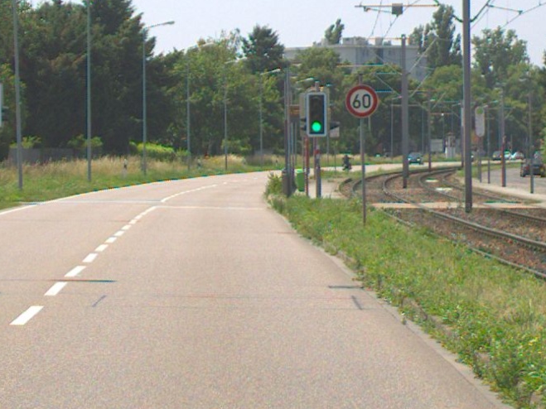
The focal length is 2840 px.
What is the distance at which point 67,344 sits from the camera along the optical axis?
883 inches

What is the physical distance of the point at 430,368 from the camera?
66.5ft

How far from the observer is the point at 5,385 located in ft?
61.2

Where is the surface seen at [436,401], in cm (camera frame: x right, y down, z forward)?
(102, 123, 1783)

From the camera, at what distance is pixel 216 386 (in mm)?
18725

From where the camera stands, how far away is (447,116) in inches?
2012

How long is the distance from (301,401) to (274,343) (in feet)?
17.2

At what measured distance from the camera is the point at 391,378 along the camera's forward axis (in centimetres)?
1956

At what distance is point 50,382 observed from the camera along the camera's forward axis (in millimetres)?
18760

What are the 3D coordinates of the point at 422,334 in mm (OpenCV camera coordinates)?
(1276, 1100, 24223)

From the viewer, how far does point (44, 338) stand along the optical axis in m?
23.5

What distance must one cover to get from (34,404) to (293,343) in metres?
5.95

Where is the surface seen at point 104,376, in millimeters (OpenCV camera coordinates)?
(-1156, 1173, 19478)

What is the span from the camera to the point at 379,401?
1783cm
